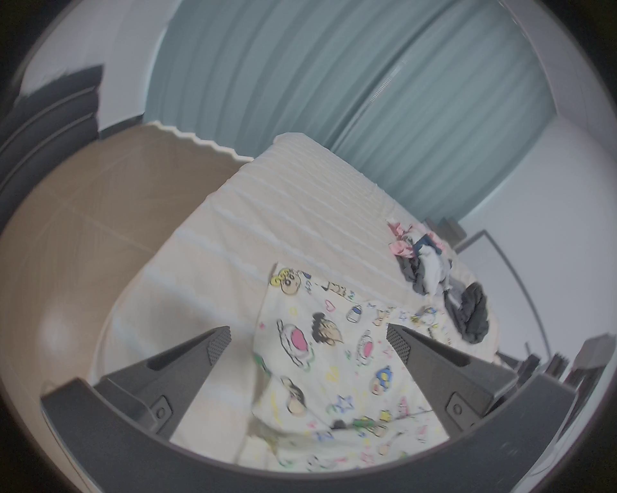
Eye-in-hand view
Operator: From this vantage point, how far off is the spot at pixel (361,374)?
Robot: Its depth is about 20.8 cm.
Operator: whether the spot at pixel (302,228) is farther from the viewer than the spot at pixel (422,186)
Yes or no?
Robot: No.
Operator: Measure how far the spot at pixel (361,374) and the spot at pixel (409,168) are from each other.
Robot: roughly 153.6 cm
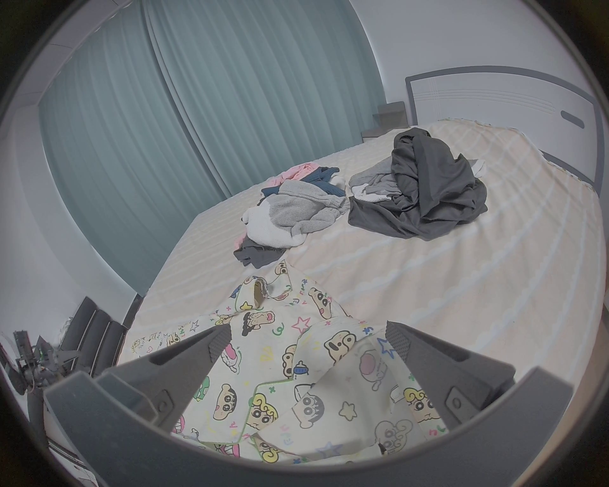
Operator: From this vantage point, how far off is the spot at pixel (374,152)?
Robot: Its depth is about 76.4 cm.
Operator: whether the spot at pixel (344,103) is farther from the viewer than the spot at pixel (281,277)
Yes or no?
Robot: Yes.
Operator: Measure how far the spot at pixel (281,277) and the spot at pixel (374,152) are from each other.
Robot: roughly 83.0 cm
